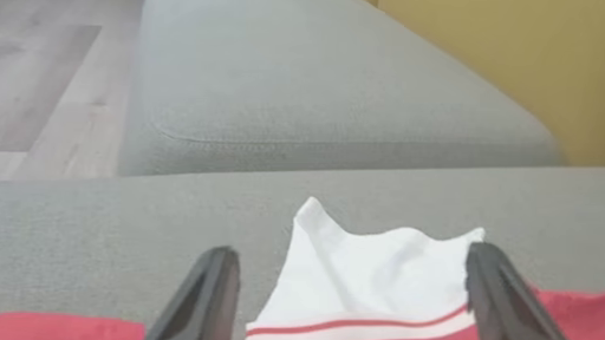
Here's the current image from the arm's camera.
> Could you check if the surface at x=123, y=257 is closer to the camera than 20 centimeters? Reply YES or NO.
NO
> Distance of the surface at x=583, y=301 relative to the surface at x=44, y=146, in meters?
1.30 meters
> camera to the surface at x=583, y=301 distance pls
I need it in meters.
0.32 meters
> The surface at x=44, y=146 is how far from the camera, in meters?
1.37 meters
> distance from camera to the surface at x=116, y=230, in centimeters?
39 centimeters
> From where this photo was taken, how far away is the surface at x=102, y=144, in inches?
55 inches
